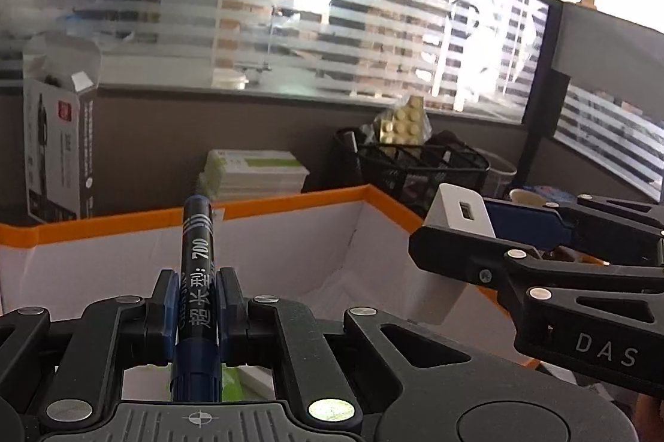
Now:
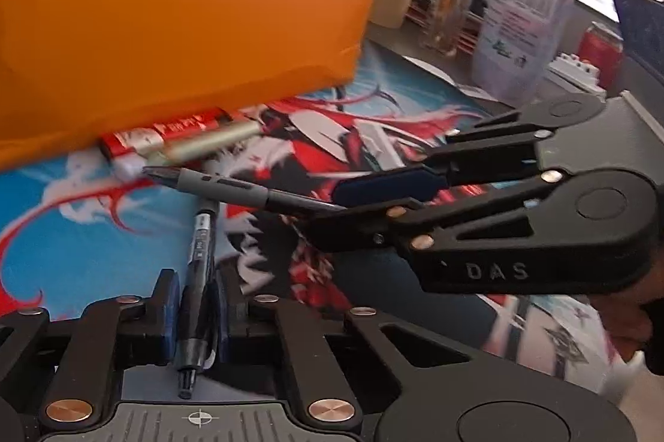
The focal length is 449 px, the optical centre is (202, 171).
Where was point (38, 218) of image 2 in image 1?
out of view
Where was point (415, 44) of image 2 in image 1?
hidden
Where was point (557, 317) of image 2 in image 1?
out of view
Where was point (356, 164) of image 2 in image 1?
out of view
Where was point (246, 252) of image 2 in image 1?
out of view
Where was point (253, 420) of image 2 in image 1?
on the gripper
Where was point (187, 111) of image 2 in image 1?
out of view
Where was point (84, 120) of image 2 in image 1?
out of view
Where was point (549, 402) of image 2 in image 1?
on the gripper
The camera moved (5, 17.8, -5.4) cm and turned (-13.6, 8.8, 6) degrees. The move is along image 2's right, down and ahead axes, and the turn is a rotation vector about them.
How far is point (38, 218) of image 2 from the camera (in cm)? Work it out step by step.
Same point in image 1: out of view, so can't triangulate
Depth by eye: about 19.6 cm
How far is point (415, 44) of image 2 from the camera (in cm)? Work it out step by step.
Same point in image 1: hidden, so can't triangulate
Depth by eye: about 48.1 cm
